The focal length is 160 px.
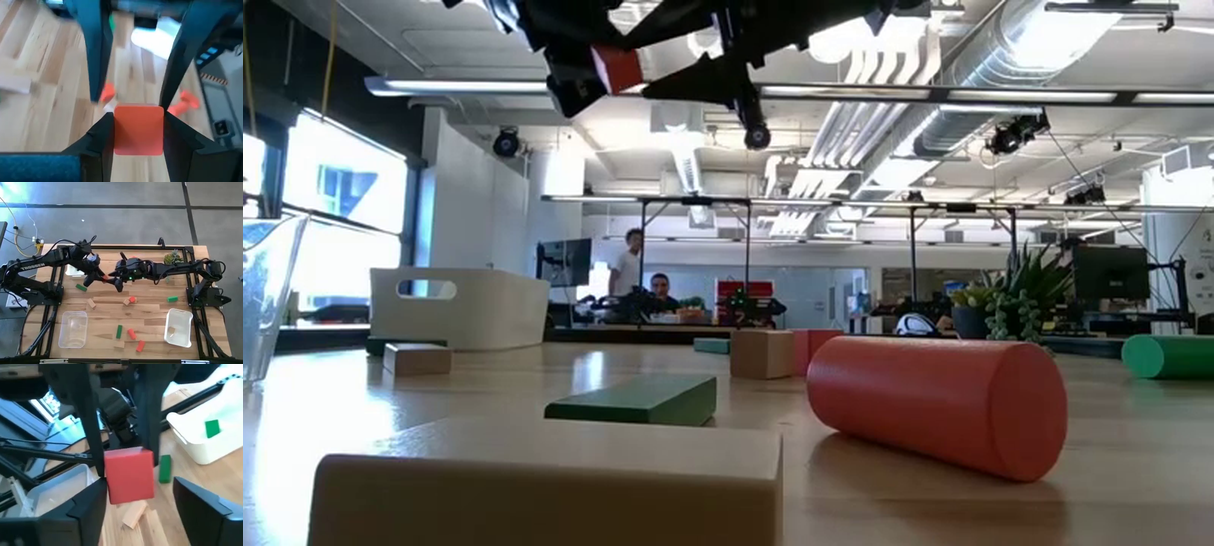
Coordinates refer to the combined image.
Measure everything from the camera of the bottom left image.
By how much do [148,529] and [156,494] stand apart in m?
0.079

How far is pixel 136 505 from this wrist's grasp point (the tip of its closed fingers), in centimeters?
27.2

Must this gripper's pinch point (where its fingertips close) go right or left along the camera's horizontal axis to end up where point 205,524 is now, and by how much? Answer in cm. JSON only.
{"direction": "right", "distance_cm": 2.2}

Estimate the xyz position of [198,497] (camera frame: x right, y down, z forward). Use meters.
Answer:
(0.035, 0.020, 0.074)

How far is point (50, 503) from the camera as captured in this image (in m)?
0.510

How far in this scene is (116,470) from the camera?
10.3cm

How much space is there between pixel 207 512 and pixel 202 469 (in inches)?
12.86

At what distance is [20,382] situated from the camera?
0.399ft

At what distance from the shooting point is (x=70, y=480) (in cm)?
54.2

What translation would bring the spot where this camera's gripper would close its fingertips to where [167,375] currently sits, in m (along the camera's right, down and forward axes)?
(0.017, -0.072, 0.000)

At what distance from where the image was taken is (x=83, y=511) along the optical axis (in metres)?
0.064

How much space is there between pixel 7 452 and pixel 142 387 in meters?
0.471

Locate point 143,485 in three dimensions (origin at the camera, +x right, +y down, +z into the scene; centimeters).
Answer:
(1.5, 2.0, 10.7)

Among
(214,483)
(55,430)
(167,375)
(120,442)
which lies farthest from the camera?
(55,430)

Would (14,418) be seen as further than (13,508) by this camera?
Yes

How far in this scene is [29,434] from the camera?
2729mm

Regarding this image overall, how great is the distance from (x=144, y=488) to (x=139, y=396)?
0.232 feet

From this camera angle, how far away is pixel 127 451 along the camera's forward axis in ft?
0.363

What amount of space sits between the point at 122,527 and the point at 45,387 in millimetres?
319

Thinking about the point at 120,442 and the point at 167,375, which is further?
the point at 120,442

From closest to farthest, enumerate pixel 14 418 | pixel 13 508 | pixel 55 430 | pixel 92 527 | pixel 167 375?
1. pixel 92 527
2. pixel 167 375
3. pixel 13 508
4. pixel 14 418
5. pixel 55 430

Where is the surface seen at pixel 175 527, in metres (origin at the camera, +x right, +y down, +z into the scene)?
(0.102, 0.138, 0.309)

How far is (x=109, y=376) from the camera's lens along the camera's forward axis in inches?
5.79

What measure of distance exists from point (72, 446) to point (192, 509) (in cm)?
66.0

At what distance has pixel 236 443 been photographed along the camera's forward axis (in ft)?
1.092

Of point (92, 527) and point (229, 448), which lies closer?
point (92, 527)

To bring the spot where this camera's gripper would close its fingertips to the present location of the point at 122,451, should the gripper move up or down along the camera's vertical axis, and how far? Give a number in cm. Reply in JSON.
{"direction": "up", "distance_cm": 2.1}
